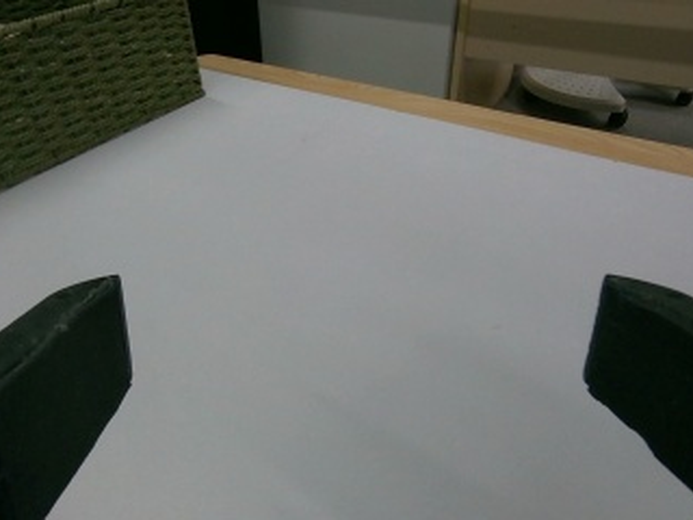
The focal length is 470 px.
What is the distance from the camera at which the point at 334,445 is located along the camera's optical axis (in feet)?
0.692

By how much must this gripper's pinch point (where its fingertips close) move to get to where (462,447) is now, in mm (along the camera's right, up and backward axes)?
(50, -74, -97)

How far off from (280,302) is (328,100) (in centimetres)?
30.6

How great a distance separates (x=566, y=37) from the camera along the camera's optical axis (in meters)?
1.291

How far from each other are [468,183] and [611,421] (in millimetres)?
205

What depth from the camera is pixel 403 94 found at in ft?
1.830

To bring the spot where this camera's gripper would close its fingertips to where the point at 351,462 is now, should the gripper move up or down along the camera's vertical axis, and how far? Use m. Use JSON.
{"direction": "down", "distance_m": 0.080}

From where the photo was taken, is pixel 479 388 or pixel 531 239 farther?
pixel 531 239

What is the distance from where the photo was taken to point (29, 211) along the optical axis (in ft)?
1.192

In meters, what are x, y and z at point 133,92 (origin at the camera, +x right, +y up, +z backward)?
(-0.214, 0.169, -0.456)

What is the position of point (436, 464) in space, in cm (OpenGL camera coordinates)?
(3.8, -8.8, -20.4)

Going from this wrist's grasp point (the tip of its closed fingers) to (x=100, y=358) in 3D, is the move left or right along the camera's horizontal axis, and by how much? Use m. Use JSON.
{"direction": "left", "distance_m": 0.044}

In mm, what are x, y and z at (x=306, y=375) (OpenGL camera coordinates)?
(-21, -59, -239)

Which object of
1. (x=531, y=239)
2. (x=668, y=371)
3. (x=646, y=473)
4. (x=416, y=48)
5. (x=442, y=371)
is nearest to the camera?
(x=668, y=371)

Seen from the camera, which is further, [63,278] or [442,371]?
[63,278]

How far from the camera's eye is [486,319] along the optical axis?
0.874 ft

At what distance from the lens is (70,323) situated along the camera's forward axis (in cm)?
7.2

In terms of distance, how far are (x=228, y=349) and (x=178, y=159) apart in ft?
0.776

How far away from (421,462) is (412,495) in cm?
1.5

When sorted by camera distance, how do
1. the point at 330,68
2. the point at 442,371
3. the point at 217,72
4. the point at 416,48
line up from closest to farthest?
the point at 442,371
the point at 217,72
the point at 416,48
the point at 330,68

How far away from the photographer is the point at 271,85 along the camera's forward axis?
0.553m

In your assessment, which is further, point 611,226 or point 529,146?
point 529,146

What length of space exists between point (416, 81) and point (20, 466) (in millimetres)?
1607

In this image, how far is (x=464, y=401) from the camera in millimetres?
227

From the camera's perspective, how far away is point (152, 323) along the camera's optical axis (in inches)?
10.57

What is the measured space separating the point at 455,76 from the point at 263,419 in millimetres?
1454

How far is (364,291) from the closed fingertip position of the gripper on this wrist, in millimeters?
173
